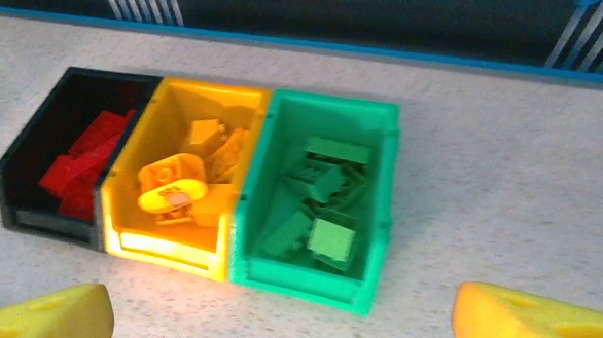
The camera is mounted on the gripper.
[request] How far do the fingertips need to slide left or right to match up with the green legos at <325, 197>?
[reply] Estimate: 42 mm to the right.
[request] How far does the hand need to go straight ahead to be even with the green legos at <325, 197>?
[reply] 238 mm forward.
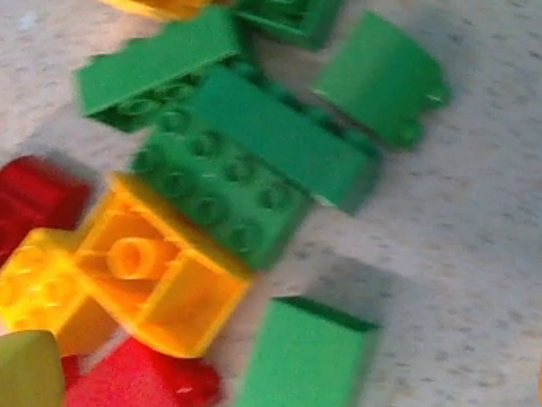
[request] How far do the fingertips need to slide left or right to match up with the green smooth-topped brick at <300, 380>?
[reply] Estimate: 1 mm to the right.
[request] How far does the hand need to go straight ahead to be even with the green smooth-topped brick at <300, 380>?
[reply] 61 mm forward.
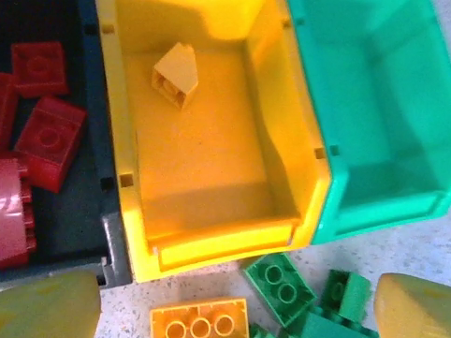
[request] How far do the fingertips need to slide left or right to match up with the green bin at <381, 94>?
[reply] Estimate: 128 mm to the right.
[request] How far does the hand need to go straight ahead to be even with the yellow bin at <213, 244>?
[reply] 114 mm forward.
